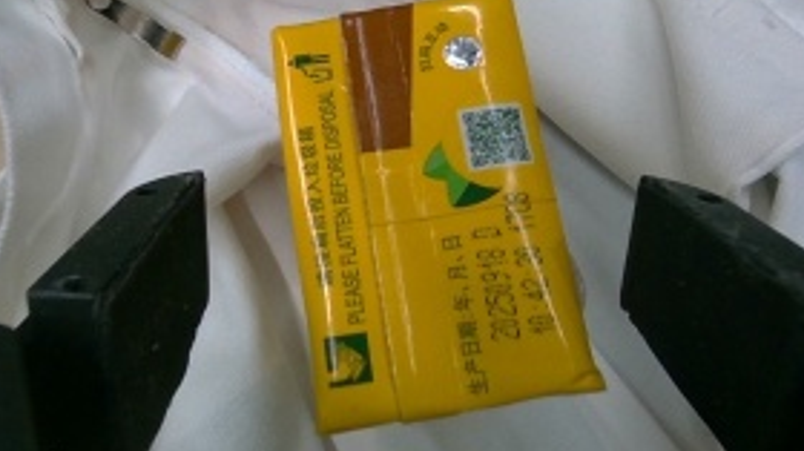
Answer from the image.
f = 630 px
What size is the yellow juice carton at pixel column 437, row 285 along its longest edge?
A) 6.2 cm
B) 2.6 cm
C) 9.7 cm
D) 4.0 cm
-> A)
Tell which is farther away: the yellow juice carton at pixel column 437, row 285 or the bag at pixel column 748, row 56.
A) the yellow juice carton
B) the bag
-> B)
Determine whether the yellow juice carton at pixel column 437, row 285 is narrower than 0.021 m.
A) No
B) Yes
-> A)
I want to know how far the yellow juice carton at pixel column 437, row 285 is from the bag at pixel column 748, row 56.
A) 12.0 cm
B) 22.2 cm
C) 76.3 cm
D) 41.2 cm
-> A)
